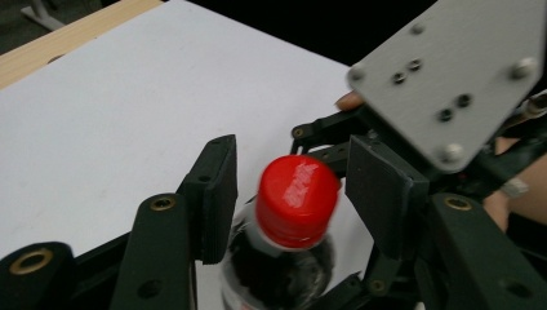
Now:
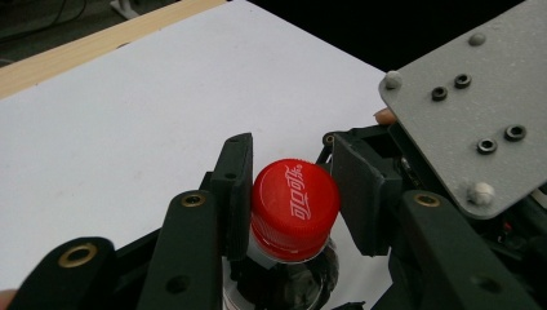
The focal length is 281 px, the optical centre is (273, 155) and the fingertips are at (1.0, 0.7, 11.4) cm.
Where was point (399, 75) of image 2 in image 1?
[362, 66]
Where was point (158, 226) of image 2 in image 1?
[126, 231]
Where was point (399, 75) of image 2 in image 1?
[362, 66]
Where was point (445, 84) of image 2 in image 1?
[401, 69]
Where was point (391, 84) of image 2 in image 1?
[357, 75]
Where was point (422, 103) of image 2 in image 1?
[387, 88]
